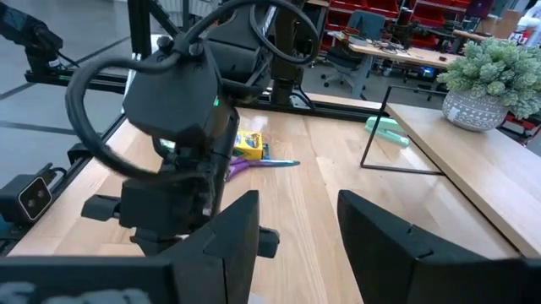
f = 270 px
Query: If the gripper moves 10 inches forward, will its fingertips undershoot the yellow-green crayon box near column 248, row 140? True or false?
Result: True
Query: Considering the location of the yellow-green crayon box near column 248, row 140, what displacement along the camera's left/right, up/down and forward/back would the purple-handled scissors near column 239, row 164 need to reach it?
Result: 0.6 inches to the right, then 1.8 inches up, then 1.5 inches forward
